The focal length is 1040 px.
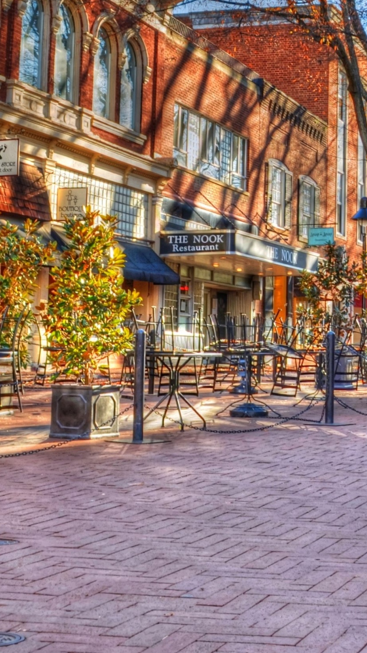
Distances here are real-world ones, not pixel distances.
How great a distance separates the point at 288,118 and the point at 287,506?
30.9 metres

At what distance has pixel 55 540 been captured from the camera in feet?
19.7

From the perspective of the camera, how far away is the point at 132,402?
15.6m

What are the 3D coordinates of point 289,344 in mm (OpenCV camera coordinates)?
(2085, 352, 20458)

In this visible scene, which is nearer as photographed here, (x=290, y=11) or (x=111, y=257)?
(x=111, y=257)

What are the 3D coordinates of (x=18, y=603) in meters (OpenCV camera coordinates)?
(-0.74, 1.25, 4.71)

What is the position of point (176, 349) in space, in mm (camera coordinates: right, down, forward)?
(-87, 275, 12241)

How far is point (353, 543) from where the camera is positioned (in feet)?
20.0

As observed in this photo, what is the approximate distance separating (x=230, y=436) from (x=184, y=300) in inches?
710

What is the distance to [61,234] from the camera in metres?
22.8

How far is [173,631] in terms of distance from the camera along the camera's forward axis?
432cm

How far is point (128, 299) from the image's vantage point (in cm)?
1110

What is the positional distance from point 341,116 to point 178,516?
37750mm

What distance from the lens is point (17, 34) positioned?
21620 millimetres

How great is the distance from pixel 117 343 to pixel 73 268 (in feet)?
3.08

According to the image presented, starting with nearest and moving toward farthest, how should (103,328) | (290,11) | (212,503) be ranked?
(212,503) < (103,328) < (290,11)

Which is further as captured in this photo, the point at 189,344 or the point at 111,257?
the point at 189,344

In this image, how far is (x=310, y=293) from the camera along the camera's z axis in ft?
65.8

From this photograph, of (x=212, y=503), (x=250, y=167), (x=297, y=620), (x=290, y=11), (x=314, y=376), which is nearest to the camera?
(x=297, y=620)

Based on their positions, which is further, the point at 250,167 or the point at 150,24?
the point at 250,167

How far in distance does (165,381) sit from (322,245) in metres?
18.8

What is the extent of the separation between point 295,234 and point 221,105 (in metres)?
7.52

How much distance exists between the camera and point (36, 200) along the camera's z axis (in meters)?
22.2
